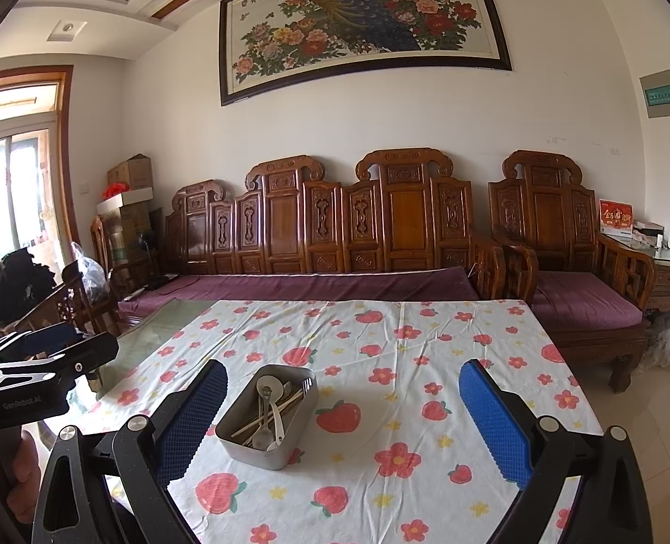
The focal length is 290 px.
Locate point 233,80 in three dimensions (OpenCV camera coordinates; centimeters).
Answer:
(-68.6, -128.6, 151.7)

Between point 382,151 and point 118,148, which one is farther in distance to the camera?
point 118,148

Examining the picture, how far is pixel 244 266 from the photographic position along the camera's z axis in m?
1.76

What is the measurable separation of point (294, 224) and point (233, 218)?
447 mm

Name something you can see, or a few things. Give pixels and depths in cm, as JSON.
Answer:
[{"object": "tin", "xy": [270, 454], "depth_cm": 34.3}]

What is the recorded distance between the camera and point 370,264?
1527 mm

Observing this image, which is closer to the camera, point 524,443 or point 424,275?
point 524,443

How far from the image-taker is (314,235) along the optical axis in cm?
160.6

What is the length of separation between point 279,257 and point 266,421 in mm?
1305

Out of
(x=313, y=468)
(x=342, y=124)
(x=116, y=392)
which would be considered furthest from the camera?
(x=342, y=124)

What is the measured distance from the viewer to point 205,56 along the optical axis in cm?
152.0

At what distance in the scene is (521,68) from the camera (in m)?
1.06

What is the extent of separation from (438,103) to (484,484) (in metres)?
1.62

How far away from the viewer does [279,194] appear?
1643 millimetres

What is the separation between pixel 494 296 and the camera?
0.88 meters

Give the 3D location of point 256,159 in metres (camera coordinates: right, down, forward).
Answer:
(-0.494, -0.710, 1.670)

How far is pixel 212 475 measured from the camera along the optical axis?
342mm

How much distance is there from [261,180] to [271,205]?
0.577 feet
